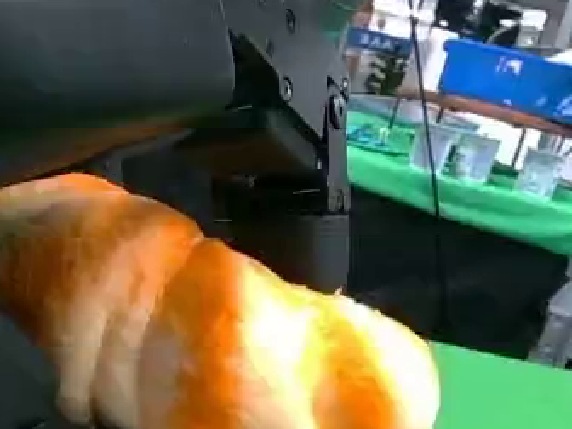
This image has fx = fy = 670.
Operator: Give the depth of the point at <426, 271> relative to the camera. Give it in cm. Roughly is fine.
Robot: 87
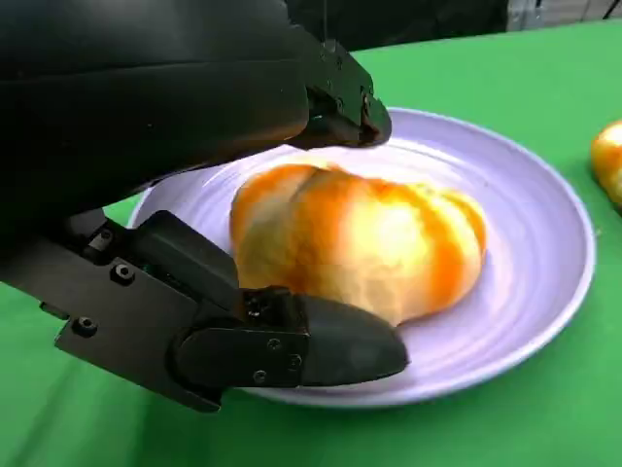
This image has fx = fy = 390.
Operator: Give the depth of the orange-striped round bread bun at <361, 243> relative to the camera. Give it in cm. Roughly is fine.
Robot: 13
